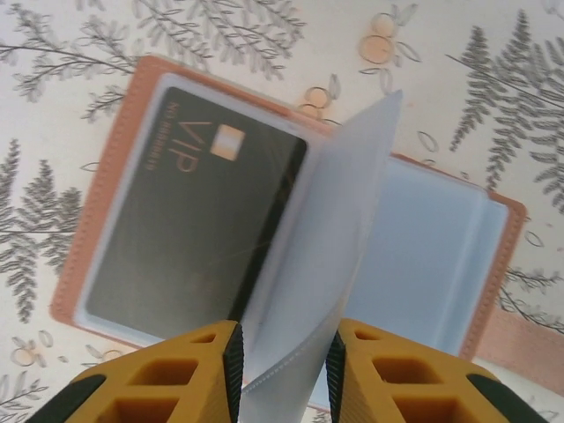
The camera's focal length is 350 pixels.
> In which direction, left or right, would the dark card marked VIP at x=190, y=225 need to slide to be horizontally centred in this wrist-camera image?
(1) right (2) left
1
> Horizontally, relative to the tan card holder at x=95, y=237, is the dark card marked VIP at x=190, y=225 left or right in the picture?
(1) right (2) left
1
